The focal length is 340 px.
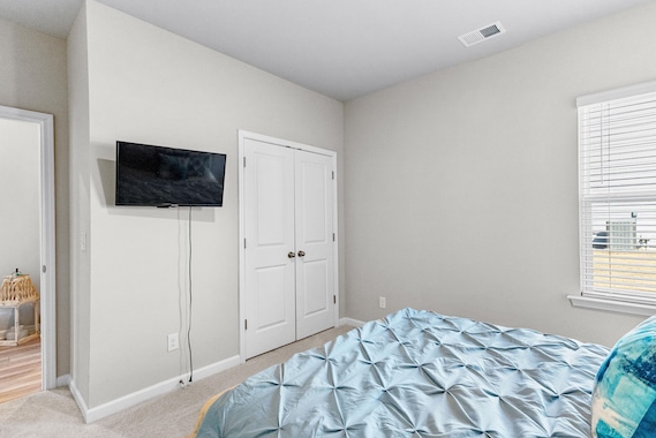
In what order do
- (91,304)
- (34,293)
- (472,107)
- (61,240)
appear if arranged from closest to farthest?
(91,304), (61,240), (472,107), (34,293)

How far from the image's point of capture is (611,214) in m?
2.55

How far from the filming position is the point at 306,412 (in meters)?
1.21

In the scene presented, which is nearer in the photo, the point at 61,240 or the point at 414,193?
the point at 61,240

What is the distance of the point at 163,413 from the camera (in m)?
2.31

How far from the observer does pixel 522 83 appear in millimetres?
2915

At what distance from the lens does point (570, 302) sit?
8.78 ft

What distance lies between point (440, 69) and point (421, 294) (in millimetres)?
2258

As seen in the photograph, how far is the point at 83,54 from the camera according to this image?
2339 millimetres

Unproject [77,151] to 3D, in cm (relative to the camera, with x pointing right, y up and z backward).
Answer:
(-183, 49, -250)

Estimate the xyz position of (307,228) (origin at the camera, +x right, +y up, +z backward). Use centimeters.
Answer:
(-23, -11, -380)

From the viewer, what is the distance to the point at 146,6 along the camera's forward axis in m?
2.37

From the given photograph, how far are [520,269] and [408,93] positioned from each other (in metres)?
2.05

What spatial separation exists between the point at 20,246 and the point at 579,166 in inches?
225

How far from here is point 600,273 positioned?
8.51 ft

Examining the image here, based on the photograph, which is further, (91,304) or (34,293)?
(34,293)

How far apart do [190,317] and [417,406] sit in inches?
82.4

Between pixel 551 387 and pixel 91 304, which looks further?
pixel 91 304

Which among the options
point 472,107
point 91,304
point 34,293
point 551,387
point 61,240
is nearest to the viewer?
point 551,387

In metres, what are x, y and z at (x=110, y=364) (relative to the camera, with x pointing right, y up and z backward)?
(-1.49, -1.00, -2.31)

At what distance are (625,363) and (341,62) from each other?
9.86 ft

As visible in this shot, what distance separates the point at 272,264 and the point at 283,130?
1381 mm

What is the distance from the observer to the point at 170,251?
2643mm
